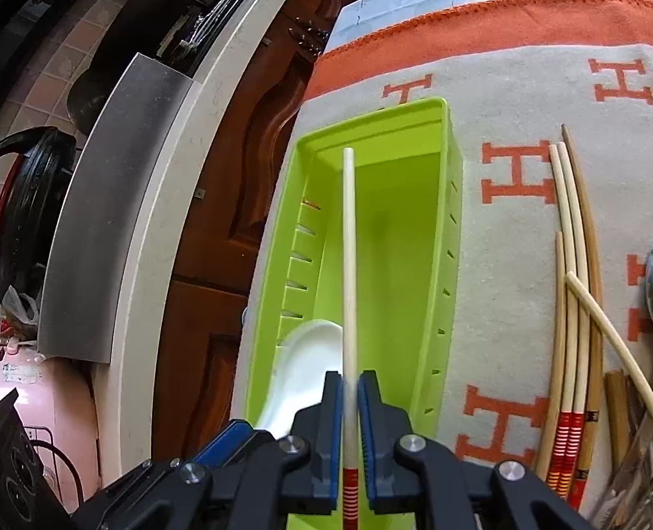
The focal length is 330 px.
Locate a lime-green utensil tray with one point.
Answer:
(445, 270)

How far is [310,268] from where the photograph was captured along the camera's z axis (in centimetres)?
23.3

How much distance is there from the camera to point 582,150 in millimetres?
137

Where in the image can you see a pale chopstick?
(347,260)

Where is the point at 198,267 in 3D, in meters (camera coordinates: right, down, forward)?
(-0.140, 0.000, 0.333)

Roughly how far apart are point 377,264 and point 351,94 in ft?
0.580

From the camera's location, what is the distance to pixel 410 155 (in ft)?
0.698

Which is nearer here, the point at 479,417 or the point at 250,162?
the point at 479,417

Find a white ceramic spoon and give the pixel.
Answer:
[302,360]

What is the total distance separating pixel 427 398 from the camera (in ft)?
0.463

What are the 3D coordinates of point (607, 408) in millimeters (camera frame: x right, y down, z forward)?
(136, 66, 100)

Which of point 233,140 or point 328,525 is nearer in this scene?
point 328,525

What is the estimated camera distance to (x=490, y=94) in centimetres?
18.6

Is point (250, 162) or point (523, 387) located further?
point (250, 162)

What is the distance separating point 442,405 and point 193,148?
1.027 ft

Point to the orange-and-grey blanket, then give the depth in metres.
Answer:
(521,107), 0.169 metres

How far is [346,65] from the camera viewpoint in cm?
29.7

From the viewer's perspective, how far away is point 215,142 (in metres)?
0.331

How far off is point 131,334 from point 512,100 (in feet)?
1.193

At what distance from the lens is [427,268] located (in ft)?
0.614

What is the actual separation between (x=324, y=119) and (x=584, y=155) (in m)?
0.230
